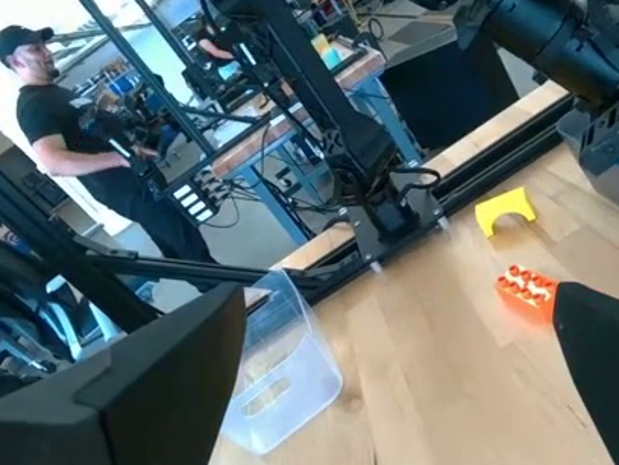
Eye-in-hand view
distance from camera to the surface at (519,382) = 39.1 centimetres
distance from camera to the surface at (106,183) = 211.0 centimetres
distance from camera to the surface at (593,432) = 32.4 centimetres
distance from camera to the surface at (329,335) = 61.3 centimetres
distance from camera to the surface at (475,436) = 38.0 centimetres
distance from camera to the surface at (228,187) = 200.1 centimetres
